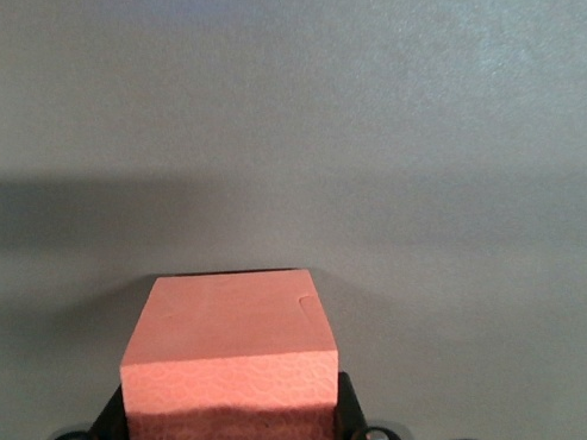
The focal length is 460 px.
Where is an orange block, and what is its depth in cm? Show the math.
Location: (230, 366)
Edge pixels: (123, 388), (336, 388)
Size in pixels = 336 - 123 = 213 px
Real size ~ 5.5 cm
Depth = focal length * real size / size in pixels = 460 * 5.5 / 213 = 11.9 cm
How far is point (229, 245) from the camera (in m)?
0.187
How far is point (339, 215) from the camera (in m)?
0.185
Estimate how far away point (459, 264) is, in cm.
19.0
